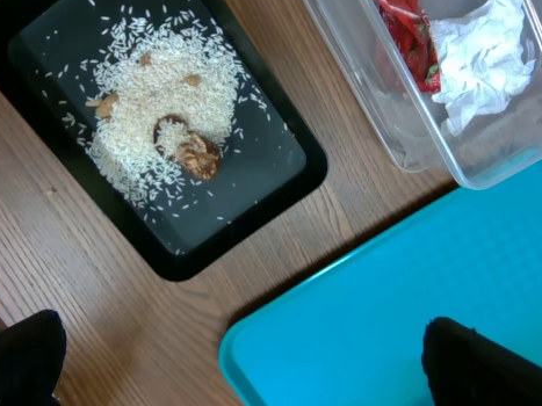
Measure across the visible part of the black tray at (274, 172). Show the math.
Real size ≈ 20.0 cm
Opposite edges: (66, 168), (237, 23)
Size in pixels = √((237 - 66)² + (168 - 23)²) = 224 px
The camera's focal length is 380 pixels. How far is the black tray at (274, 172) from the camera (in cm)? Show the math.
Depth = focal length · real size / size in pixels = 380 · 20.0 / 224 = 33.9 cm
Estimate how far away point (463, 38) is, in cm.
32.6
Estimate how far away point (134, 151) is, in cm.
34.8
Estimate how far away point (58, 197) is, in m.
0.35
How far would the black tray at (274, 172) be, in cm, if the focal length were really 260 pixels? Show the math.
Depth = focal length · real size / size in pixels = 260 · 20.0 / 224 = 23.2 cm
